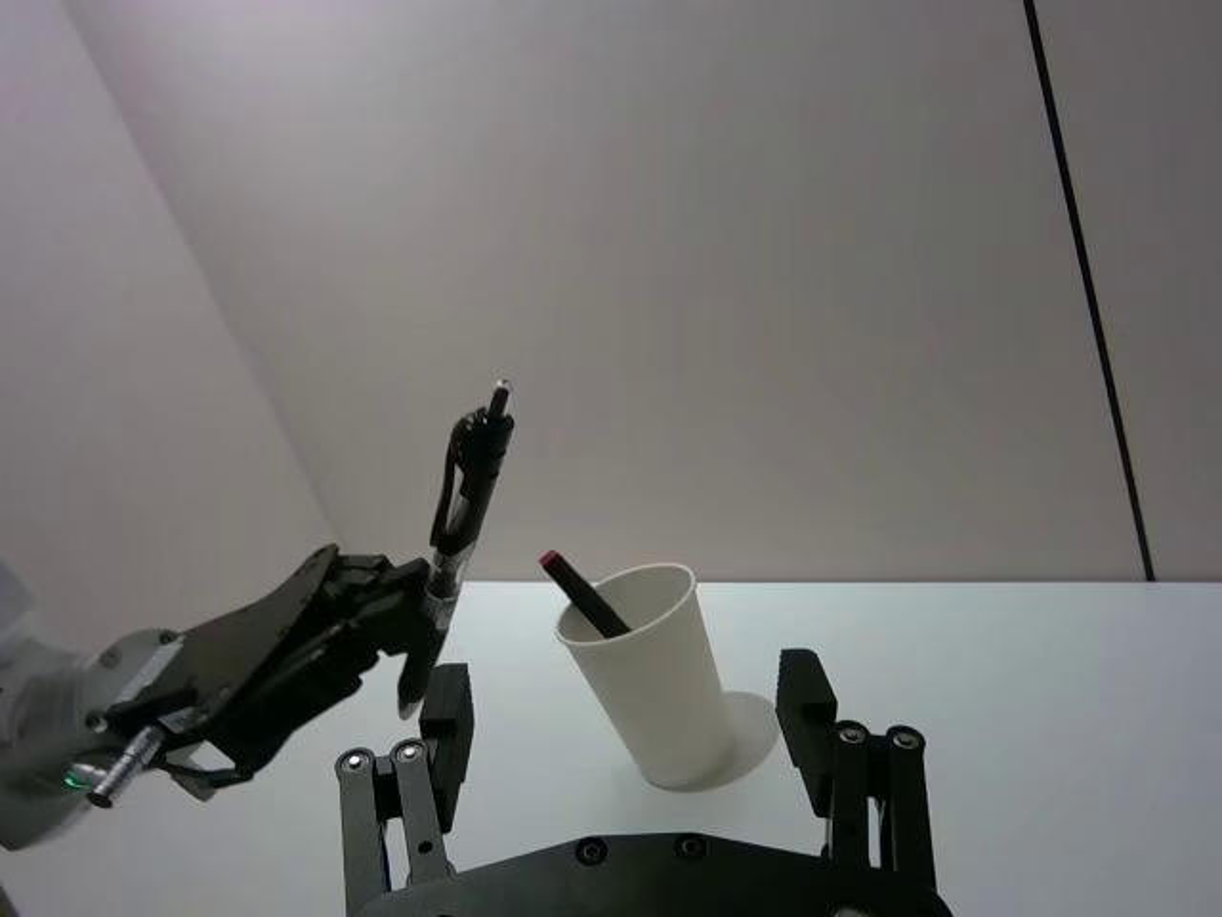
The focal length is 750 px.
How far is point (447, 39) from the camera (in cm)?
58.4
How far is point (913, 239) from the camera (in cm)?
45.6
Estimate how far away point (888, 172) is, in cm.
44.6
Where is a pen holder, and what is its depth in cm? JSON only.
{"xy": [650, 677], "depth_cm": 41.7}
